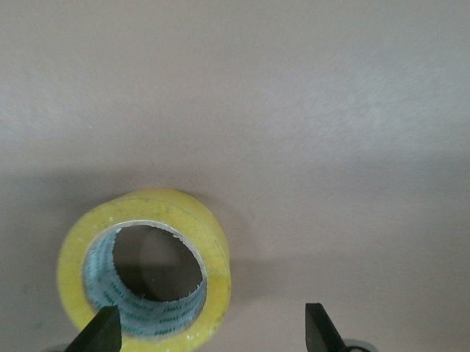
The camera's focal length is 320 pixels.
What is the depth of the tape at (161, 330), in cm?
19.3
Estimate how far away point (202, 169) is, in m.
0.22
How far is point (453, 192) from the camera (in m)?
0.23
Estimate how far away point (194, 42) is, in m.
0.21
